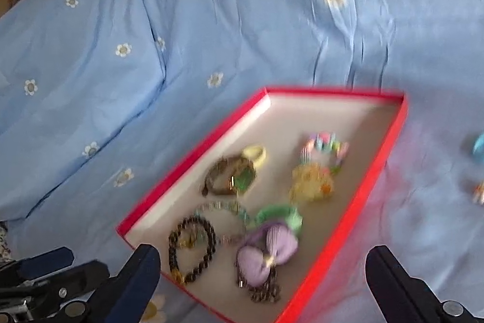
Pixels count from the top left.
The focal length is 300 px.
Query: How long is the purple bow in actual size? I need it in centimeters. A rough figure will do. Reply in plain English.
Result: I make the purple bow about 5 cm.
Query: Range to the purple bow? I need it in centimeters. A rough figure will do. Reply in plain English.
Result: Roughly 21 cm.
